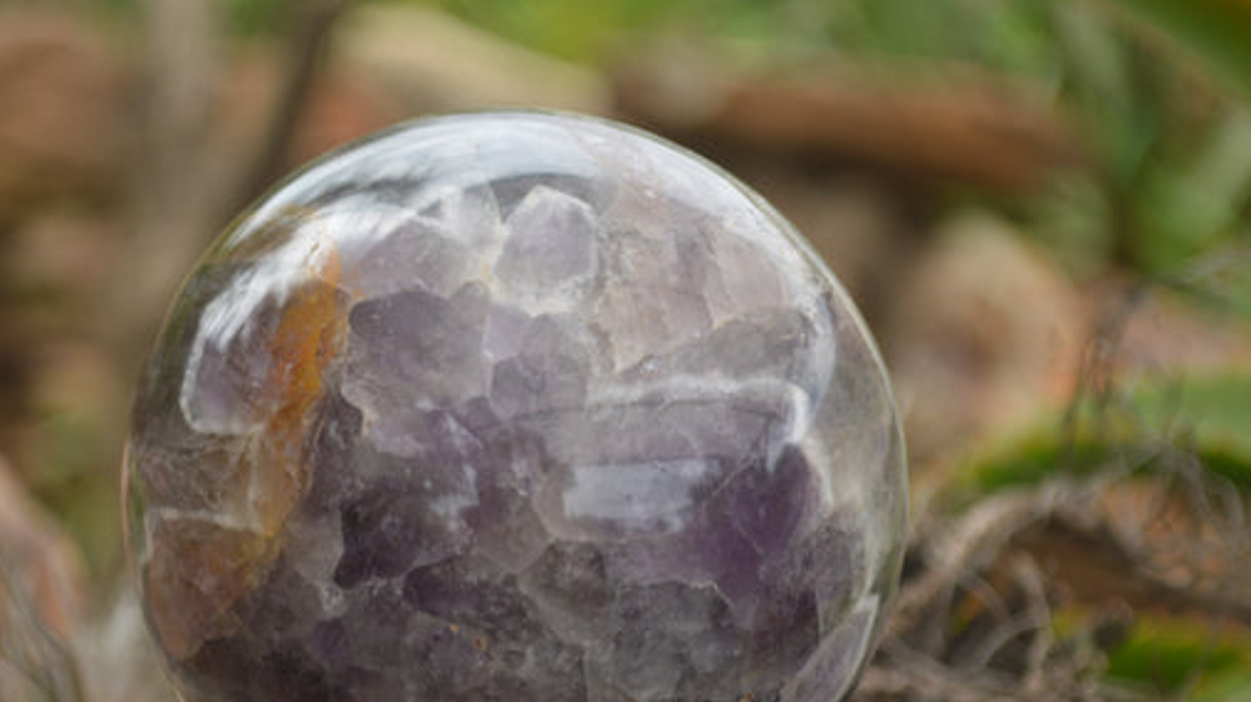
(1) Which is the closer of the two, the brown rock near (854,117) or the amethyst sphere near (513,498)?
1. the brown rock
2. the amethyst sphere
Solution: 2. the amethyst sphere
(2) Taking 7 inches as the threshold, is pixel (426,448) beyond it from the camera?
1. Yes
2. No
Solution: 1. Yes
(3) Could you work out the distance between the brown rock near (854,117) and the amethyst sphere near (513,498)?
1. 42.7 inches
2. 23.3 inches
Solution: 2. 23.3 inches
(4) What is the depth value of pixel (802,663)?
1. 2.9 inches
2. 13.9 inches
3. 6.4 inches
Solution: 2. 13.9 inches
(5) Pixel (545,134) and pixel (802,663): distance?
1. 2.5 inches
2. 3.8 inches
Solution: 2. 3.8 inches
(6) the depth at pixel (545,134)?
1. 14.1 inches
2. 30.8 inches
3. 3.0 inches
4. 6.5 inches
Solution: 1. 14.1 inches
